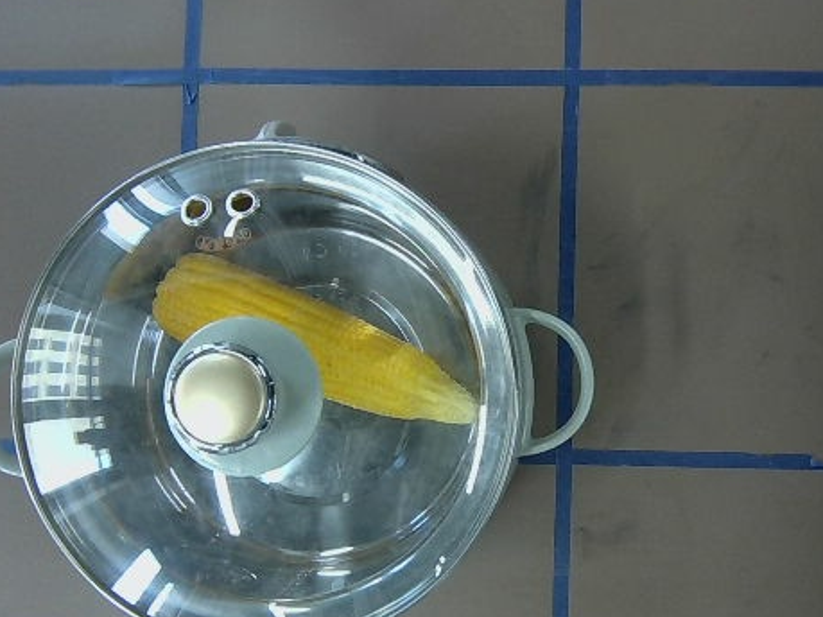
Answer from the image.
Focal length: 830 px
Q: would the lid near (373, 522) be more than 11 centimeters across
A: yes
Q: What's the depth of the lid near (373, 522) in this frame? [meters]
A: 0.479 meters
